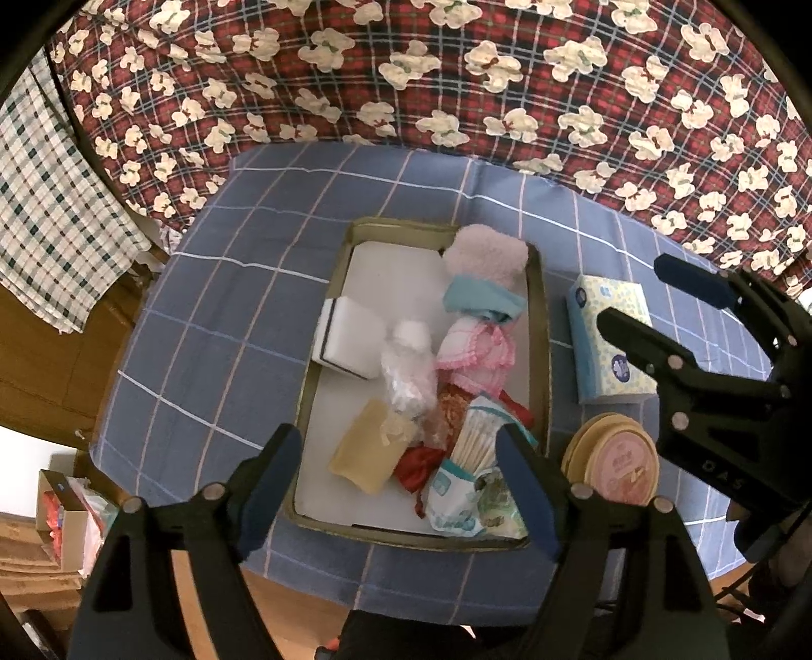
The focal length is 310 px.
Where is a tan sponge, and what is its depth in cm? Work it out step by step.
Position in the image: (368, 452)
Edge pixels: (346, 430), (398, 461)
Apparent size = sqrt((398 - 346)**2 + (461 - 430)**2) = 61 px
True size ~ 4.2 cm
Distance = focal length * true size / apparent size = 310 * 4.2 / 61 = 21.3 cm
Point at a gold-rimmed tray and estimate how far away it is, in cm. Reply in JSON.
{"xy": [541, 325], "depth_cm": 26.7}
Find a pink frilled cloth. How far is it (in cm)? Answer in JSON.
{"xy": [477, 356], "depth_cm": 22.4}
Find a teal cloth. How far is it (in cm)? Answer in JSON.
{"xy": [482, 300], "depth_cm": 23.8}
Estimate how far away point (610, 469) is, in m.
0.205
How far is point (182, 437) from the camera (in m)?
0.259
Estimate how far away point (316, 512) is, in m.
0.232
